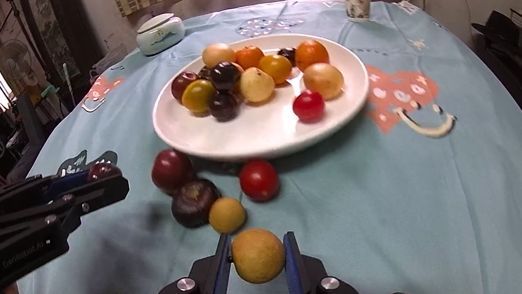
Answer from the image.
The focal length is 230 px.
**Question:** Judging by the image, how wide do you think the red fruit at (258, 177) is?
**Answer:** 3.1 cm.

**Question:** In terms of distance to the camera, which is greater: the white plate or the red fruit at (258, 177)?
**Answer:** The white plate.

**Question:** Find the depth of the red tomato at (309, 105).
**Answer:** 21.0 cm.

